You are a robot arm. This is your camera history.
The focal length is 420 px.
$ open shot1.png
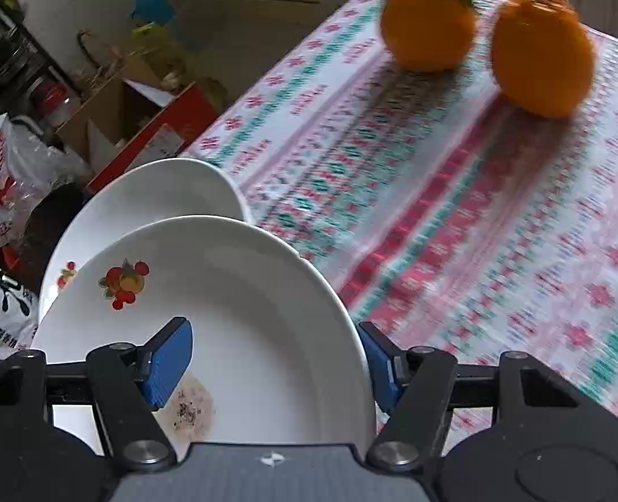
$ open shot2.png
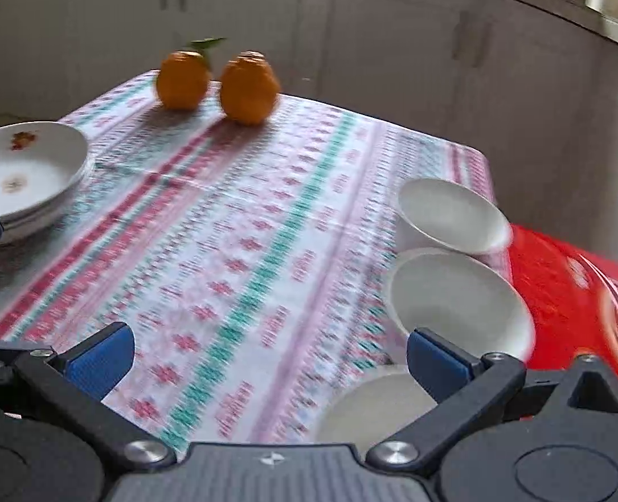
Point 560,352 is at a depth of 0.326 m.
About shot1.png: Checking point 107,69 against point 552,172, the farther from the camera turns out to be point 107,69.
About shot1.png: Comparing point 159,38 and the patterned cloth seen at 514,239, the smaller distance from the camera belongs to the patterned cloth seen at 514,239.
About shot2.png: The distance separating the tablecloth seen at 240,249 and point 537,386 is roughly 0.286 m.
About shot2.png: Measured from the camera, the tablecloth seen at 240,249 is 0.348 m away.
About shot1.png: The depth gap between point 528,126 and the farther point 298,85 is 0.085 m.
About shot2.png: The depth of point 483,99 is 1.035 m.
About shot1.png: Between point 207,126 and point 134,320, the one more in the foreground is point 134,320.
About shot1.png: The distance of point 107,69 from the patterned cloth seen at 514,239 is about 1.422 m.
